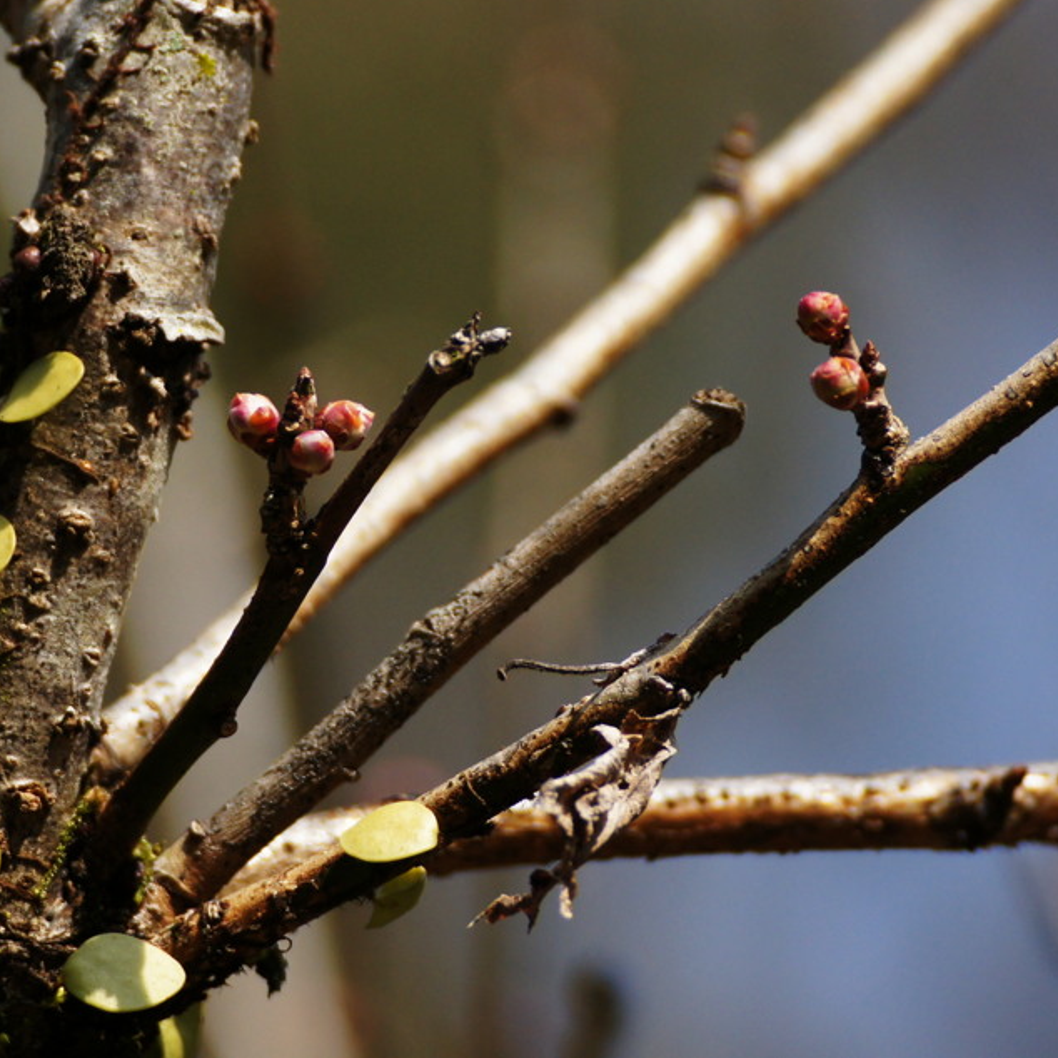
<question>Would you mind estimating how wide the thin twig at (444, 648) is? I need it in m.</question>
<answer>0.006</answer>
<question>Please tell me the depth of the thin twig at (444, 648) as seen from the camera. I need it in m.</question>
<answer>0.200</answer>
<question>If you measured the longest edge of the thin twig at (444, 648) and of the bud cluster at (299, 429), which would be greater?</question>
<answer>thin twig</answer>
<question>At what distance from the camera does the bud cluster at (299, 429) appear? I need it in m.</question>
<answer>0.176</answer>
